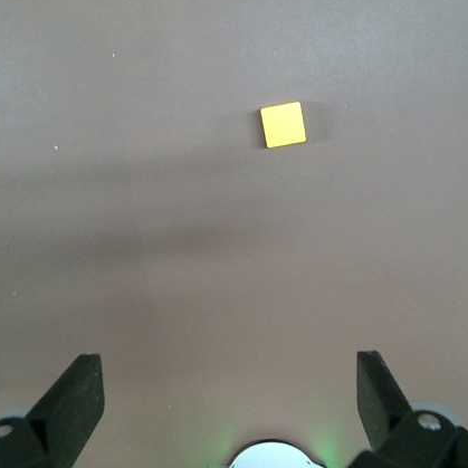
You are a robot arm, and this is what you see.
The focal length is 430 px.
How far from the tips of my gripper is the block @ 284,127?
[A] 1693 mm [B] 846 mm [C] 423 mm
C
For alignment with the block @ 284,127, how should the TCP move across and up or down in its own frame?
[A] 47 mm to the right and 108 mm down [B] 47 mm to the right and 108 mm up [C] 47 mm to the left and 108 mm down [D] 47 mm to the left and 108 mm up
B
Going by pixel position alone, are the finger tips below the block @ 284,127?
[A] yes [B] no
A
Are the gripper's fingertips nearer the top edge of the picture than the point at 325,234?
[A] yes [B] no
B
